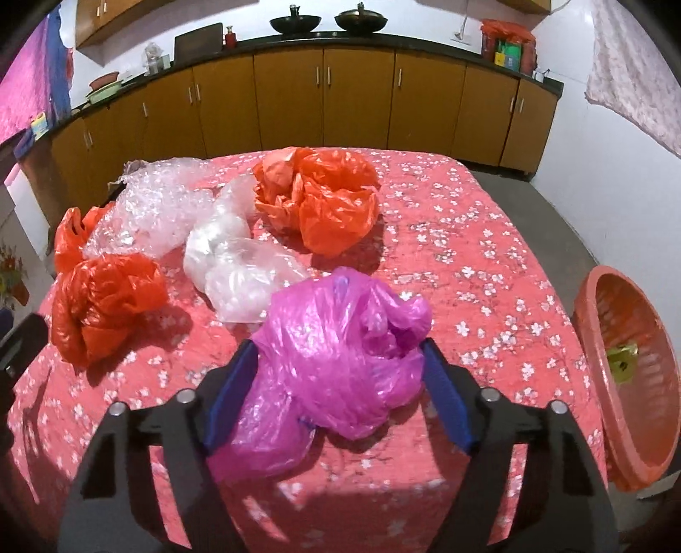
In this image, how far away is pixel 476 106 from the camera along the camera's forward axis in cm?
112.7

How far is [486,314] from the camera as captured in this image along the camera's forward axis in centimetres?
15.9

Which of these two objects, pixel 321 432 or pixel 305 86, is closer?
pixel 321 432

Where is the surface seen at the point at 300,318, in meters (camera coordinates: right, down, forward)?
(-0.015, 0.016, 0.099)

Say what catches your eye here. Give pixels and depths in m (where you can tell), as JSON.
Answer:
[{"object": "counter", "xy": [440, 53]}, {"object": "crumpled pink bag", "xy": [341, 353], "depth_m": 0.088}, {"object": "orange basket", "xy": [630, 374]}]

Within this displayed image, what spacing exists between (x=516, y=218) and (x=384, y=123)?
89.9cm

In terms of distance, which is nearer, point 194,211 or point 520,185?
point 194,211

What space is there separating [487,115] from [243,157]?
1.540 m

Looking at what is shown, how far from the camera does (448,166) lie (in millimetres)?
320

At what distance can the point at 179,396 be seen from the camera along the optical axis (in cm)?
6.7

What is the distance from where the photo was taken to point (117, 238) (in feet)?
0.432

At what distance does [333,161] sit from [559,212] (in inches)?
71.97

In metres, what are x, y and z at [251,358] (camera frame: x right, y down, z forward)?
(-0.035, 0.032, 0.096)

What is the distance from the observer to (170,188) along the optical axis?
15.6 cm

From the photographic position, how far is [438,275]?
184 millimetres

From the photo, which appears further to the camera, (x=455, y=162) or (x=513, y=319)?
(x=455, y=162)

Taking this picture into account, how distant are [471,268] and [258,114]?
148.7cm

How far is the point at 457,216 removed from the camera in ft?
0.774
